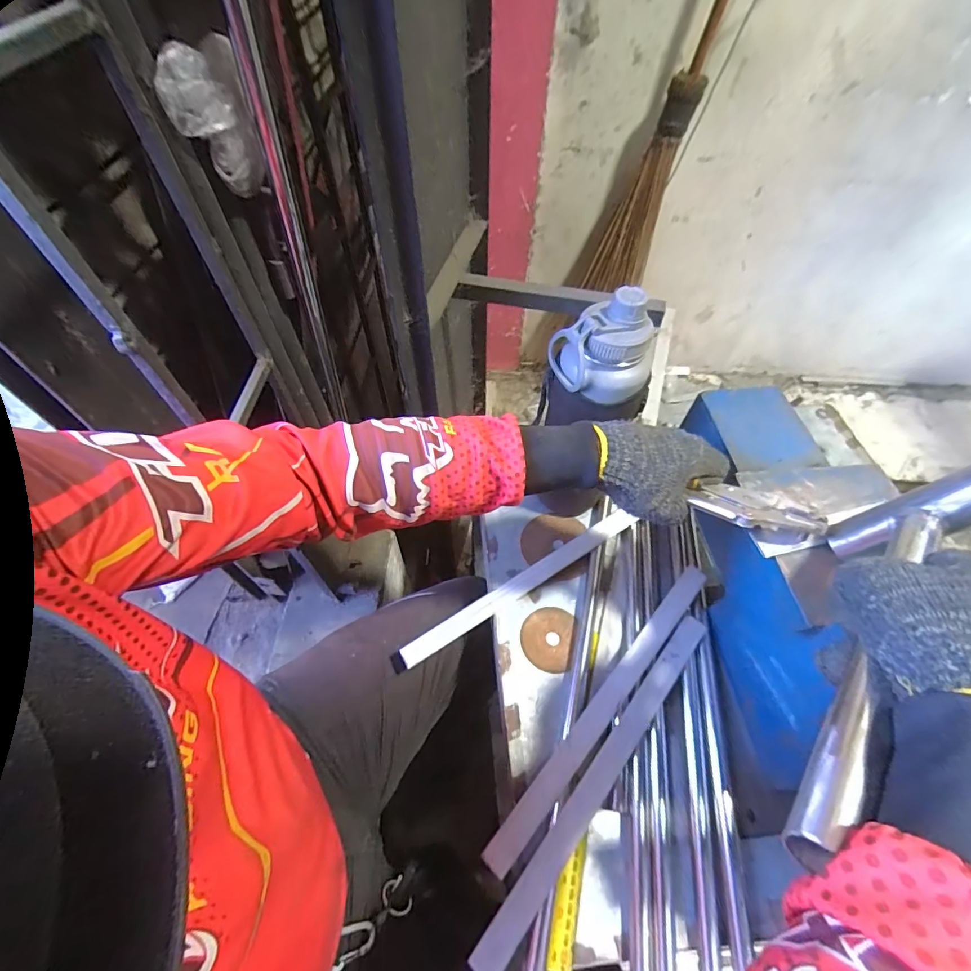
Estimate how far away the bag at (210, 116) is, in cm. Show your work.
Edge pixels: (204, 39), (253, 197)
Physical size ≈ 12.1 cm
Size in the image = √((253 − 204)² + (197 − 39)²) = 165 px
Focal length ≈ 440 px
Depth = focal length × physical size / size in the image = 440 × 12.1 / 165 = 32.3 cm
